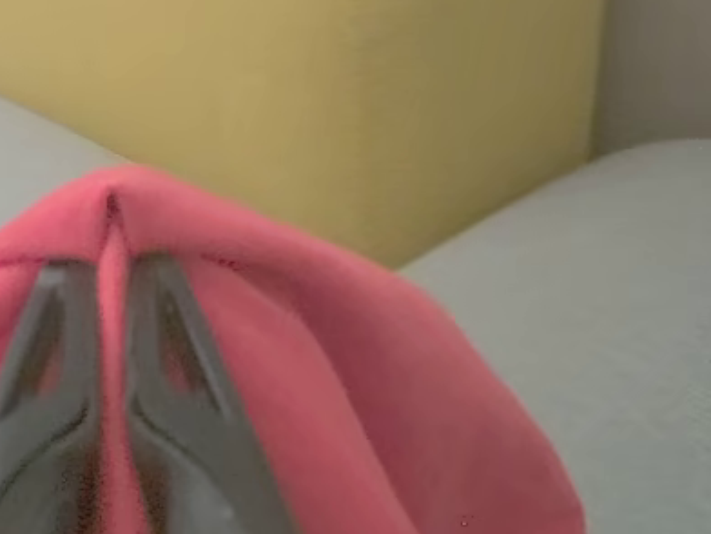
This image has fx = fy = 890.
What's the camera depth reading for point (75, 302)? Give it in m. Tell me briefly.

About 0.090 m.

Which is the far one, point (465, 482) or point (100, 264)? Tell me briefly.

Farther: point (465, 482)

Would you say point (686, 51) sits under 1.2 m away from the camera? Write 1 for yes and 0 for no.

1

